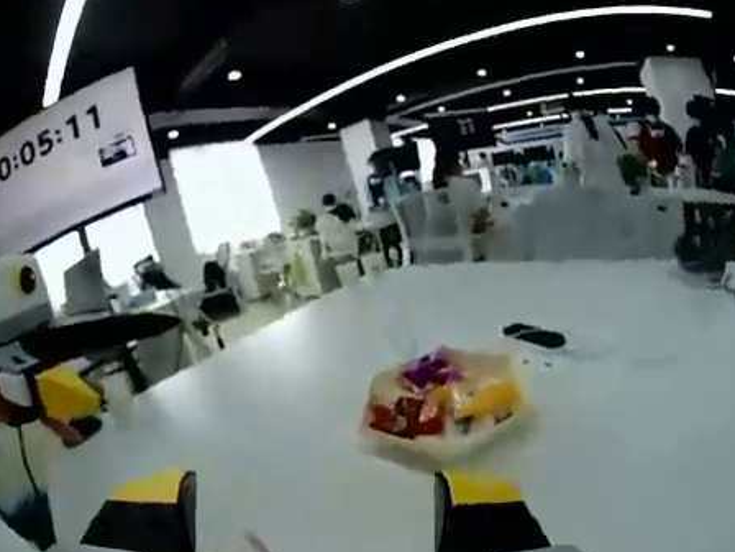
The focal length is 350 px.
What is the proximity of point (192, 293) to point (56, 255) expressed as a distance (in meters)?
2.63

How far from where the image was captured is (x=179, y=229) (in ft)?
15.03

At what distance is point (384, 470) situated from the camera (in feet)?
1.06

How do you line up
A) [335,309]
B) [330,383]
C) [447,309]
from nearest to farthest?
[330,383], [447,309], [335,309]

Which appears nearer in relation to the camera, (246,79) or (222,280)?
(222,280)

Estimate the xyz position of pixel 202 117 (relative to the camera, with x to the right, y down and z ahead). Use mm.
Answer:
(-2155, -2249, 4029)

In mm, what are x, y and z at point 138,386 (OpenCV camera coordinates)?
(-650, 310, 800)

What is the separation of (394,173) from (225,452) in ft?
12.90

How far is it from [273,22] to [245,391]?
11.319 ft

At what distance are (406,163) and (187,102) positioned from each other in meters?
2.80

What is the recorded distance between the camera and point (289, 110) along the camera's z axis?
4.77 metres

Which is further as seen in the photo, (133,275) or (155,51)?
(133,275)

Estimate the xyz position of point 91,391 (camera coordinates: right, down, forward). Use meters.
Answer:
(-0.143, 0.058, 0.131)

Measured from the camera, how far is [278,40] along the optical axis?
3015 millimetres

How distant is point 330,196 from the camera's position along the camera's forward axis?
222.86 inches

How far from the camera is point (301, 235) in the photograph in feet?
14.24

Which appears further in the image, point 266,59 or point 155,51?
point 266,59

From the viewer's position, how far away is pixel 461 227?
2.20 metres

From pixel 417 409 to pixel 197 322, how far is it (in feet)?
7.45

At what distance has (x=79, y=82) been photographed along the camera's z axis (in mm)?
2009

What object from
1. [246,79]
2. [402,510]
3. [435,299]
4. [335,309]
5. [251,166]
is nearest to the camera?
[402,510]

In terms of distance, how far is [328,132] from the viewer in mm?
6317

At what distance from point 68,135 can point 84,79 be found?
280.1 centimetres
